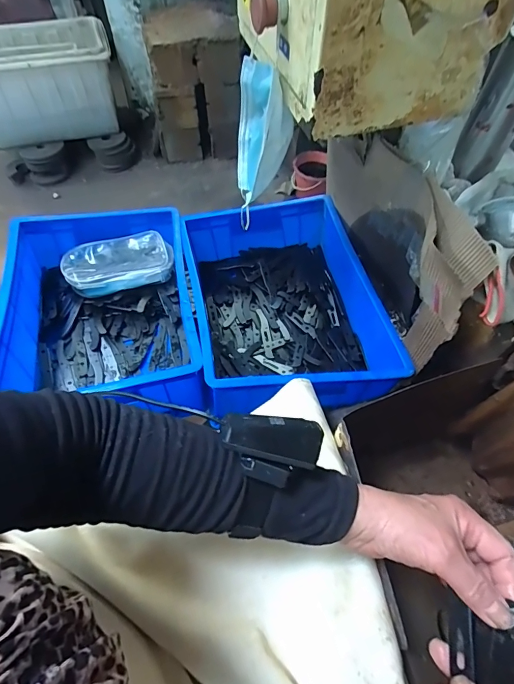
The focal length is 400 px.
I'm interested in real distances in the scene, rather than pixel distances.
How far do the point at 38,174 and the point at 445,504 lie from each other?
2.33 metres

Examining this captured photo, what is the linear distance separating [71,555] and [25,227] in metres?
0.63

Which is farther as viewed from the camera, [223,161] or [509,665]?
[223,161]

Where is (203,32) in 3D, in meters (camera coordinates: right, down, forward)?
(-0.243, -1.404, 1.797)

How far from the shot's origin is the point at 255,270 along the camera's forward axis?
0.82 m

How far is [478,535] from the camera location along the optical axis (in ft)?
0.97

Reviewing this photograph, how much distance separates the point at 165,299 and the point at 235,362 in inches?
7.96

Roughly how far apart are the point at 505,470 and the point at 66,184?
6.917 ft

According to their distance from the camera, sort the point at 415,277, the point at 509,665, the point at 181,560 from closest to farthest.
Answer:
the point at 509,665, the point at 181,560, the point at 415,277

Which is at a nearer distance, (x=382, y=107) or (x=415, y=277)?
(x=382, y=107)

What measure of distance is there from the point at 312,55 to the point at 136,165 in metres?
1.91

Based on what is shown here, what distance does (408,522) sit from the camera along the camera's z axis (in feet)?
0.94

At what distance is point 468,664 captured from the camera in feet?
0.92

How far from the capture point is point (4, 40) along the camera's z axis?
1.58 metres

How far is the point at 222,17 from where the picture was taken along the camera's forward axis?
1799 millimetres

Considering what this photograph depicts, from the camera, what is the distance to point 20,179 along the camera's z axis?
201.1 centimetres

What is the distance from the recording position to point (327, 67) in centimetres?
36.6

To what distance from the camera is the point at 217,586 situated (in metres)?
0.38

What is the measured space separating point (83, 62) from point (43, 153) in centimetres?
44.8

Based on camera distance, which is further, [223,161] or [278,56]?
[223,161]

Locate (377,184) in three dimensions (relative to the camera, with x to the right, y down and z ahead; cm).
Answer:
(18.8, -24.6, 61.9)

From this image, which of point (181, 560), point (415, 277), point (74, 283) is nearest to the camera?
point (181, 560)

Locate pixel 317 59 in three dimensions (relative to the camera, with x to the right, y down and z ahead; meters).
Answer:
(0.057, -0.263, 0.369)
